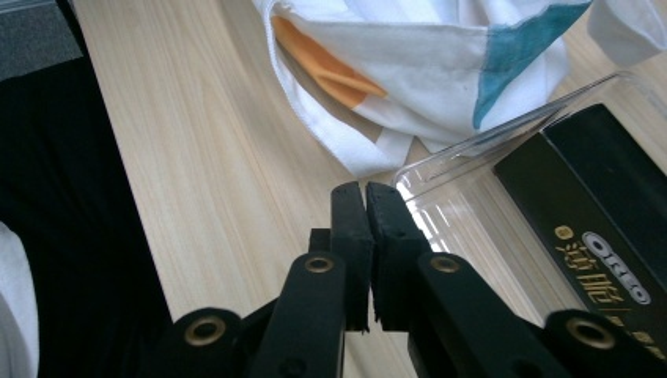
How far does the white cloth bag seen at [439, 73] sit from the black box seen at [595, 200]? ~4in
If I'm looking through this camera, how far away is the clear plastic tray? ~9in
